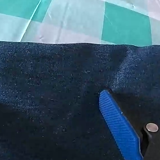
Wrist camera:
How far is the pants @ column 35, row 72 from me, looking through this camera in millimeters? Just the number. -> 118
Which is more close to camera, the surface at column 71, row 129 or the surface at column 153, row 90? -> surface at column 71, row 129
Which of these two is further from the camera: the surface at column 57, row 143, the surface at column 123, row 78? -> surface at column 123, row 78
From the camera, how far is the surface at column 10, row 57 in millimeters? Just the number. -> 117
